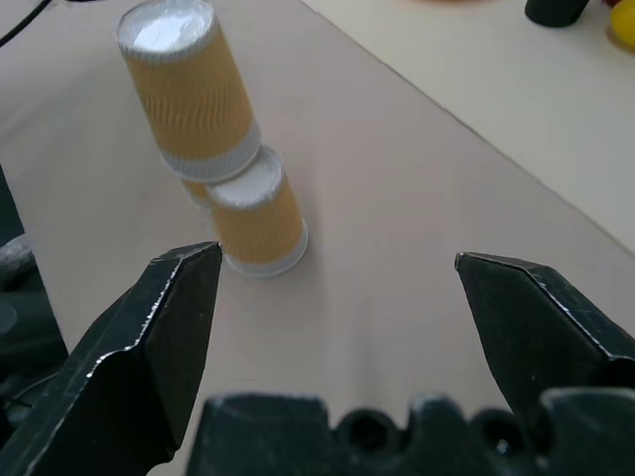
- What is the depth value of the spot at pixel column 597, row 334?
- About 2.4 in.
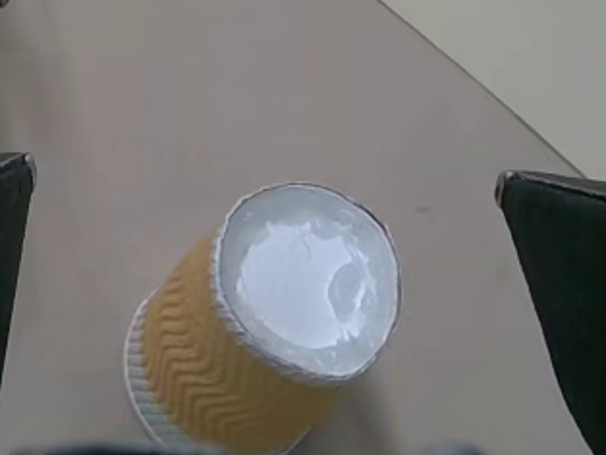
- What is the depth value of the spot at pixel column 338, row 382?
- About 7.4 in.
